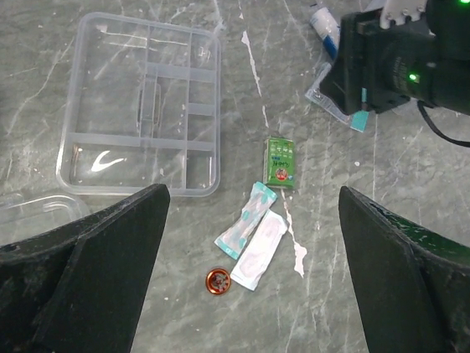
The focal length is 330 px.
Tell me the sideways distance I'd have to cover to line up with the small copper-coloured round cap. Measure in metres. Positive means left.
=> +0.050
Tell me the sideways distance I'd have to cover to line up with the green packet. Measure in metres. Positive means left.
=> -0.012
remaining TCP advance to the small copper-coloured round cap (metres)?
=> 0.037
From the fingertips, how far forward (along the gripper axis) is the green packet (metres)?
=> 0.150
